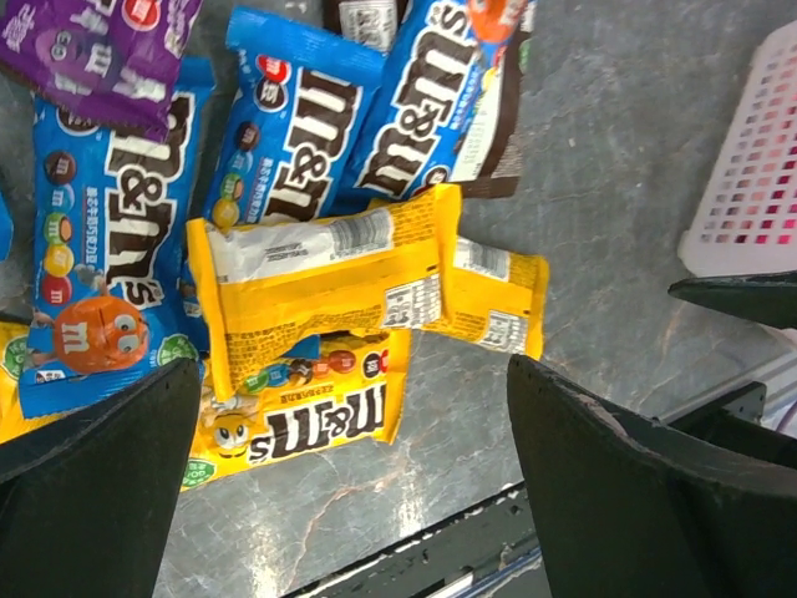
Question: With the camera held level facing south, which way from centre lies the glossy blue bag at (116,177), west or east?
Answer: east

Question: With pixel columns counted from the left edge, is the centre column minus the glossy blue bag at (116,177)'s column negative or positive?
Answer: positive

